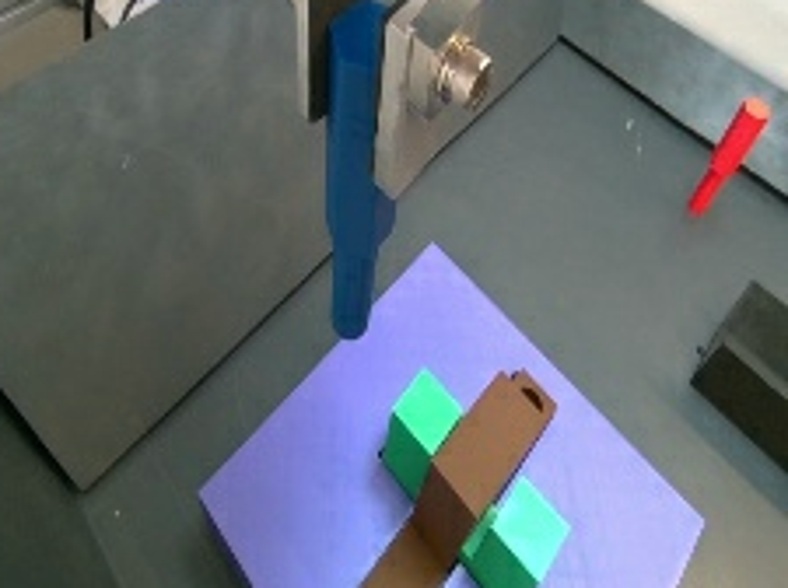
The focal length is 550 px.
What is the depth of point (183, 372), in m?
0.425
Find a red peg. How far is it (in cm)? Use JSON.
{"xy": [751, 117], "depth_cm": 47.6}
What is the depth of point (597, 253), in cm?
52.1
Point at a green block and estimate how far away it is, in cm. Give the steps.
Pixel: (520, 540)
Edge pixels: (480, 585), (551, 507)
Apparent span = √((551 - 480)² + (585 - 507)²) = 105 px
True span ≈ 5.8 cm
Distance = focal length × true span / apparent span = 550 × 5.8 / 105 = 30.4 cm
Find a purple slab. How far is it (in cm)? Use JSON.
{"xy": [306, 505], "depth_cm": 34.2}
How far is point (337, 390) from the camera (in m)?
0.381
